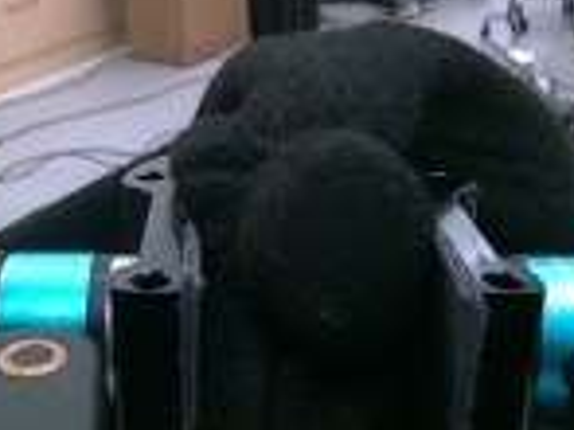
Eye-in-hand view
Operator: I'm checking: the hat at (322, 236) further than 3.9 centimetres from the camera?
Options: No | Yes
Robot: Yes
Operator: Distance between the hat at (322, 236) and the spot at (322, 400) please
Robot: 1.7 centimetres
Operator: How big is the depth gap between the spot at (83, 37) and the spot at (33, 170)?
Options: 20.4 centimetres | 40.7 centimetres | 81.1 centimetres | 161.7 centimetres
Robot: 81.1 centimetres
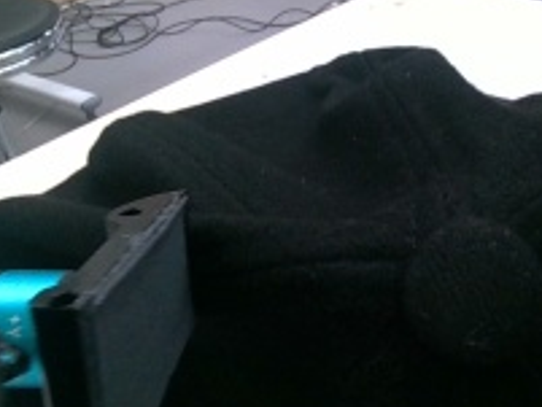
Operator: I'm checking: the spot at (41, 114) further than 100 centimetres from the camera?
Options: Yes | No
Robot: Yes
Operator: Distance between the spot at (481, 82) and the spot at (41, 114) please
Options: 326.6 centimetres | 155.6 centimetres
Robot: 155.6 centimetres
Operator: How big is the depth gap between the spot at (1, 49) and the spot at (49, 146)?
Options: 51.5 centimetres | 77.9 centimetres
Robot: 51.5 centimetres
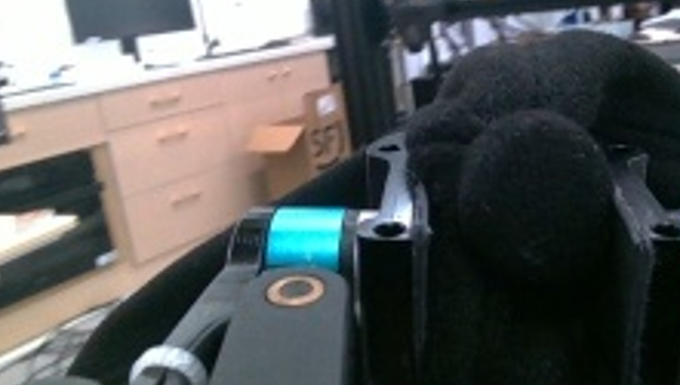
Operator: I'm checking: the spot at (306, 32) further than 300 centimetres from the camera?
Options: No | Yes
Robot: Yes
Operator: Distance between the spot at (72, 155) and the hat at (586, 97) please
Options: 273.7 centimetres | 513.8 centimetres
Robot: 273.7 centimetres
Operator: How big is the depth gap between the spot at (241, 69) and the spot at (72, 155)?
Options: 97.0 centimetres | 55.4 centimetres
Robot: 55.4 centimetres
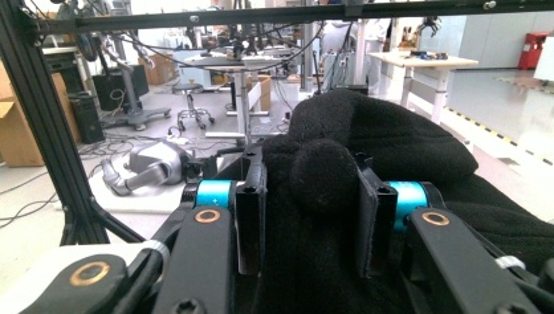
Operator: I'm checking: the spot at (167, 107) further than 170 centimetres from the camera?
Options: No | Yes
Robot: Yes
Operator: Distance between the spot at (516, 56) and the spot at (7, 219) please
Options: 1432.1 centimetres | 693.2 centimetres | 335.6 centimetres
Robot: 693.2 centimetres
